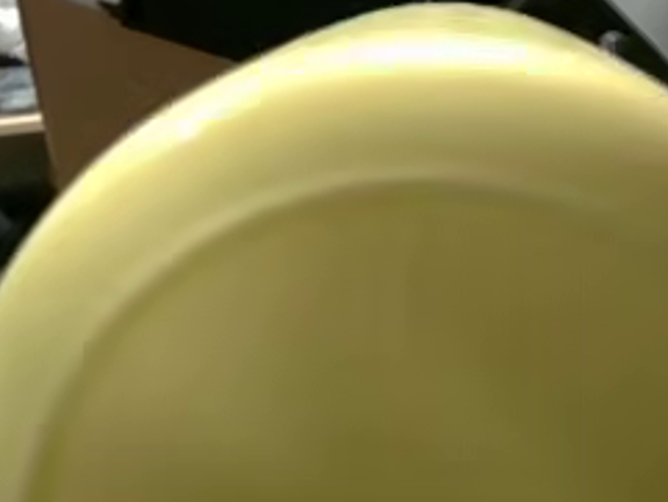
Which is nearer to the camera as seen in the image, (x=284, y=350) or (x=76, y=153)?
(x=284, y=350)

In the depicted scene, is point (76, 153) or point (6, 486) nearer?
point (6, 486)

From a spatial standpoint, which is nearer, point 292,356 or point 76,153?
point 292,356

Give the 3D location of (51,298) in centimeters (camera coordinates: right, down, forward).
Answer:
(-1.9, 0.3, 6.4)

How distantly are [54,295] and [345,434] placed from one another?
22mm

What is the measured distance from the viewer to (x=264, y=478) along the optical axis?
0.203ft

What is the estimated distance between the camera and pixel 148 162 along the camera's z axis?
0.205ft

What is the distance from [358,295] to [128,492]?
0.068 ft

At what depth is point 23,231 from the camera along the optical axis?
222.5cm

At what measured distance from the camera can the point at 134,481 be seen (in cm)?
6.3

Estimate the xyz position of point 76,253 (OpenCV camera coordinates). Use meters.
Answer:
(-0.017, 0.000, 0.063)

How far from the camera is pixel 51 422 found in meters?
0.063

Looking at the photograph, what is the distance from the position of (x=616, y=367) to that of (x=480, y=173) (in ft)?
0.051

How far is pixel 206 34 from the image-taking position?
239 millimetres

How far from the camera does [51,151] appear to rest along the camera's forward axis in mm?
949

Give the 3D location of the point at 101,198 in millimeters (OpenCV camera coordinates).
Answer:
(-16, -4, 64)

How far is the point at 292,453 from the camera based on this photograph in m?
0.061

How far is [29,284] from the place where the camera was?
0.065 metres

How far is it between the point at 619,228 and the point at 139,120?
2.994 ft

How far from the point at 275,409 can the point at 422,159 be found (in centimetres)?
1.9

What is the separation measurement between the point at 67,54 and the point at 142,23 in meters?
0.703
